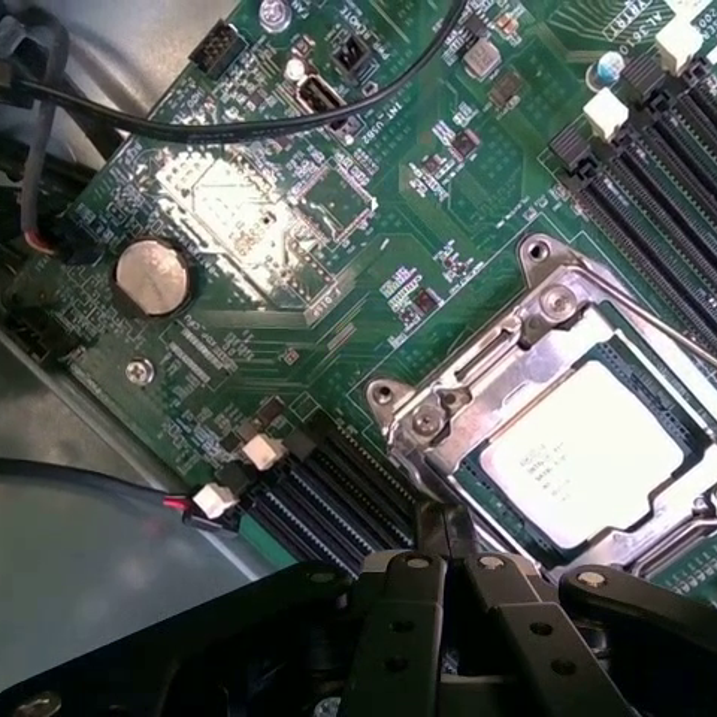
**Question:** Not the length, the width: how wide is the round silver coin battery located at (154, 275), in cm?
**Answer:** 2.1cm

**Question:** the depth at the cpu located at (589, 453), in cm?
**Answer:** 15.4cm

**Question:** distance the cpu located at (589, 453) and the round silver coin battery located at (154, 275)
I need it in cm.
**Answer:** 12.5cm

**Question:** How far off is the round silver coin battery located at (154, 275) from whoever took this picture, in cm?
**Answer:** 15.7cm

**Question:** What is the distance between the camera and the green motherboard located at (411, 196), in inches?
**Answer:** 6.0in

